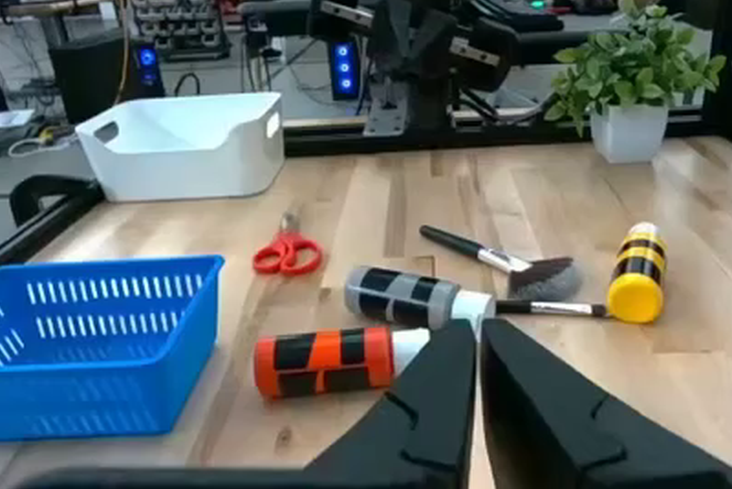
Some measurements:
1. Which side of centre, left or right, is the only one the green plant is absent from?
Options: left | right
left
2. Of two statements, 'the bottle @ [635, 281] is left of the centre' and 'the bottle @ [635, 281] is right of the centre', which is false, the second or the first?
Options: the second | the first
the first
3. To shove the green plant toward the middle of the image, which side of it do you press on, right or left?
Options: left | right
right
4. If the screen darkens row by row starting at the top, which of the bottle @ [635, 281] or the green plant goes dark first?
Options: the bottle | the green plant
the green plant
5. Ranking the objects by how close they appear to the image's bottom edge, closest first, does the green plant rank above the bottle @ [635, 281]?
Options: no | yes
no
